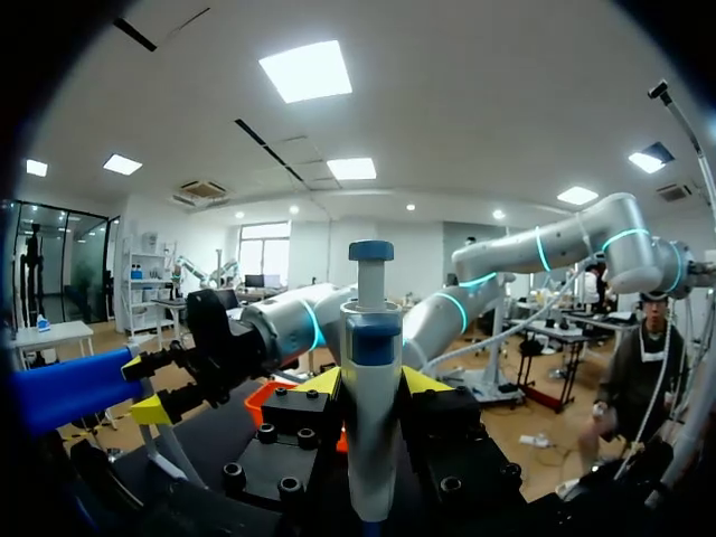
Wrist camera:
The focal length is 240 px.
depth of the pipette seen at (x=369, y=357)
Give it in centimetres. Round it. 9 cm
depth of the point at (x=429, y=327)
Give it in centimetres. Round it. 34 cm
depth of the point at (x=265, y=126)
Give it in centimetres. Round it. 187 cm
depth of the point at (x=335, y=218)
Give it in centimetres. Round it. 537 cm
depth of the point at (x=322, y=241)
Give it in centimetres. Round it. 544 cm
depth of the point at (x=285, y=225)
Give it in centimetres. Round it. 572 cm
